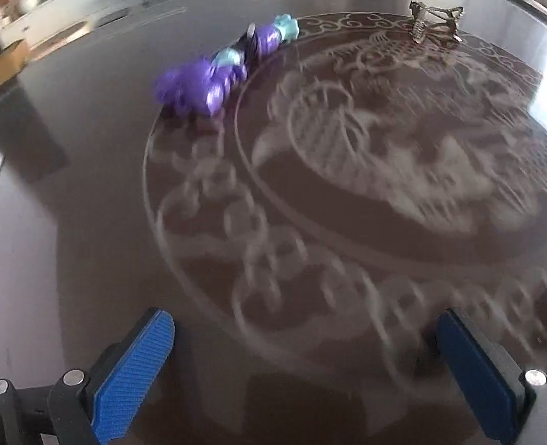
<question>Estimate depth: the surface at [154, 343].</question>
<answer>~3.9 inches</answer>
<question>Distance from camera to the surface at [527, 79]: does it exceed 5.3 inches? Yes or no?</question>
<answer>yes</answer>
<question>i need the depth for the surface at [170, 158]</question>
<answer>~6.4 inches</answer>
